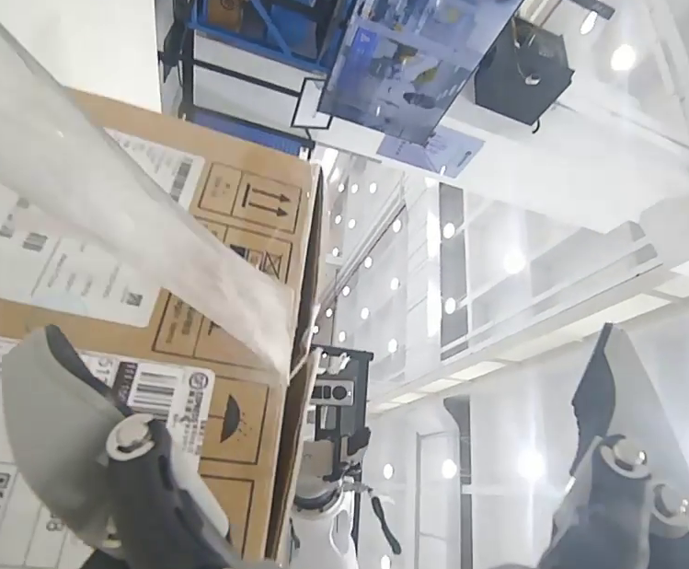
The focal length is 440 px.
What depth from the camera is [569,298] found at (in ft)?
15.614

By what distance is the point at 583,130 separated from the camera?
3.781m

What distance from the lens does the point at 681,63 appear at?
144.27 inches

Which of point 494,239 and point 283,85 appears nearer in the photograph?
point 283,85

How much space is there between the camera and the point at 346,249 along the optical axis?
6.667m

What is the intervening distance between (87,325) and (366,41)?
2773mm

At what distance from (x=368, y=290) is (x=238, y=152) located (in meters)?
6.605

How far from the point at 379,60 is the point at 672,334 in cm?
412.6

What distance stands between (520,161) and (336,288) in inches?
146.29

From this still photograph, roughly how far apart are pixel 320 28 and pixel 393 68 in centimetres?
47.8

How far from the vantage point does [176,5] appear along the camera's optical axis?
2801 millimetres

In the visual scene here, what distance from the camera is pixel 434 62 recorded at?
2.621 meters

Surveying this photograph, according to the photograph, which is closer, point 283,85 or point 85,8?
point 85,8

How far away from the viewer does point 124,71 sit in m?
0.397

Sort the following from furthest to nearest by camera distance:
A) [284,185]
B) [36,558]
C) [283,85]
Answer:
[283,85], [284,185], [36,558]

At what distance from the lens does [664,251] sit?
389.9 centimetres

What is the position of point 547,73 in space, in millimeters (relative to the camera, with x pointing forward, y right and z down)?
(3386, 1598, -1672)

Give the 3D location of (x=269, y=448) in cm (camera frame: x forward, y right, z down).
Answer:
(17.6, -3.0, 6.6)

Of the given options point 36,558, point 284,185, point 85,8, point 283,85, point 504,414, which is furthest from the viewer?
point 504,414

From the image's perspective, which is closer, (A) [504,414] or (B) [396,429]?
(A) [504,414]

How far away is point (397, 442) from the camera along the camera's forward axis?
5911 millimetres

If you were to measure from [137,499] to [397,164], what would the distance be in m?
4.359

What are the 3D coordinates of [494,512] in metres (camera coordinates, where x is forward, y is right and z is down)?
(4.587, 1.653, 2.526)
